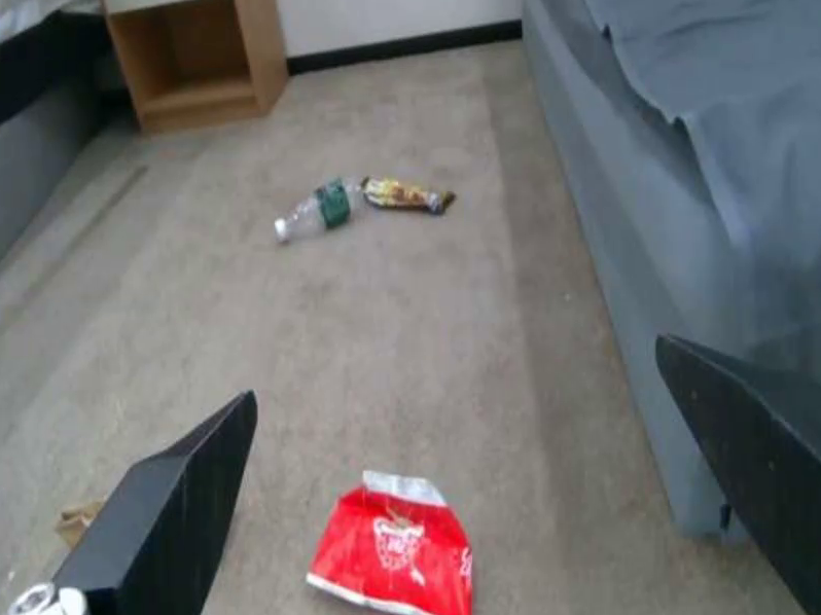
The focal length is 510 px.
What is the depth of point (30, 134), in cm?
126.6
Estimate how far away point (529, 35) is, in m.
1.22
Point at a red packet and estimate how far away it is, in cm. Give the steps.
Location: (391, 553)
Edges: (327, 523), (472, 566)
Span in the image = √((472 − 327)² + (566 − 523)²) = 151 px
Real span ≈ 15.0 cm
Distance = focal length × real span / span in the image = 510 × 15.0 / 151 = 50.7 cm
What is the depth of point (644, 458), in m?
0.56
